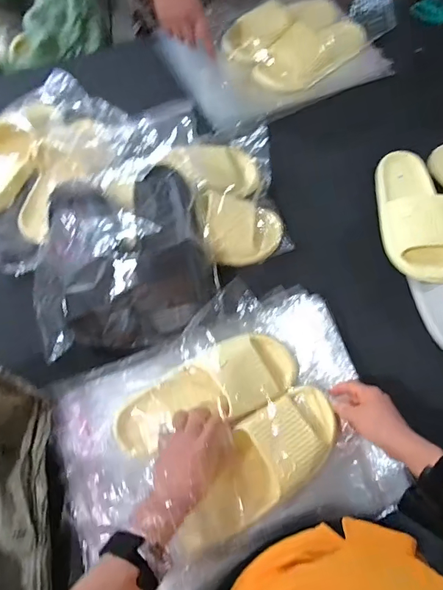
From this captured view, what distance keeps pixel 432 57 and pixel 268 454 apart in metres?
0.948

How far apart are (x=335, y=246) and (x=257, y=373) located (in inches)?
12.80

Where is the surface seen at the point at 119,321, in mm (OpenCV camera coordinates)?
(-141, 38, 600)

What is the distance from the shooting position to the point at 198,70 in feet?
2.633

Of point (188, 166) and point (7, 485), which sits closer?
point (7, 485)

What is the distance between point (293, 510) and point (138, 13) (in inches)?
40.45

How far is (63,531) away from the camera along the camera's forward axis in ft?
1.678

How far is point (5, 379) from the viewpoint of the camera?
1.612ft

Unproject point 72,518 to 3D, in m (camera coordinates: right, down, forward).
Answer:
(-0.176, 0.269, 0.512)

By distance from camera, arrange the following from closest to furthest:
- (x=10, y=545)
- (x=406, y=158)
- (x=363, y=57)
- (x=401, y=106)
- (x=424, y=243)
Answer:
(x=10, y=545) < (x=424, y=243) < (x=406, y=158) < (x=363, y=57) < (x=401, y=106)

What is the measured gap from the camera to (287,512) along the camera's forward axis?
502 millimetres

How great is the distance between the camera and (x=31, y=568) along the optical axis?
0.503m

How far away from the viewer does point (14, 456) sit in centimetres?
55.3

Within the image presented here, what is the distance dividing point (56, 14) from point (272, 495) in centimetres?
113.1

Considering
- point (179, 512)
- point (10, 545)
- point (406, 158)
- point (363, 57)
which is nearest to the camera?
point (179, 512)

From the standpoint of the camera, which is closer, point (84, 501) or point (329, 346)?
point (84, 501)

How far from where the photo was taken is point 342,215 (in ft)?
2.395

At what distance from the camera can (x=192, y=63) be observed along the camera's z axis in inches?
31.74

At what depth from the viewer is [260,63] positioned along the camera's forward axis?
31.87 inches

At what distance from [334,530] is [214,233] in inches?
16.63

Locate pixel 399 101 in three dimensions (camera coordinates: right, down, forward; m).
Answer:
(0.446, -0.483, 0.969)

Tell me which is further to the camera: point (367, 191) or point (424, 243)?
point (367, 191)

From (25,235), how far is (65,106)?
0.795 feet
